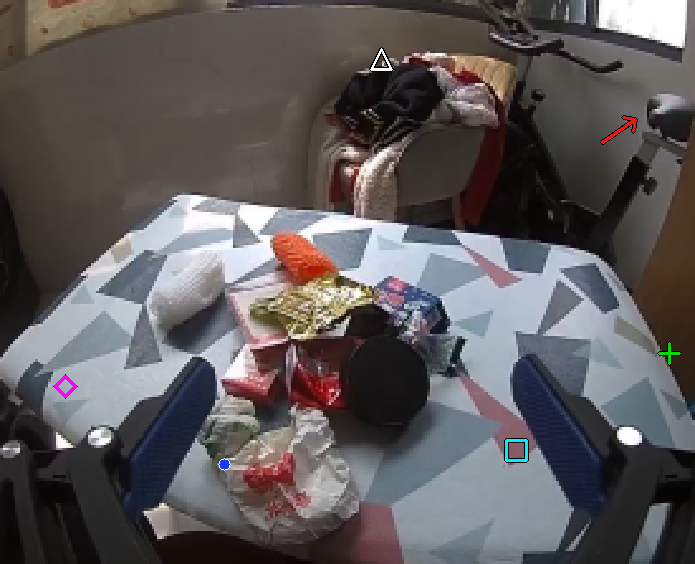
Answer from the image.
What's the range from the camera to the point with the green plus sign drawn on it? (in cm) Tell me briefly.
Depth: 52.8 cm.

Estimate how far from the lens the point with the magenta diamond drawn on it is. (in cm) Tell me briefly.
Looks like 36.7 cm.

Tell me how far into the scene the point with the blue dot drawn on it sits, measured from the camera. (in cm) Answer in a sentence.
That's 29.6 cm.

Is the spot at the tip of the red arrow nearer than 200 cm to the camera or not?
yep

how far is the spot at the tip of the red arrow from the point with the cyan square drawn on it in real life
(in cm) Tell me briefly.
About 124.4 cm, straight-line.

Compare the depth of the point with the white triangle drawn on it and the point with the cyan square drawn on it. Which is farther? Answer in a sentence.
The point with the white triangle drawn on it, I'd say.

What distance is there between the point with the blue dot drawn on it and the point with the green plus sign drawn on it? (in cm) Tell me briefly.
Roughly 79.5 cm in a straight line.

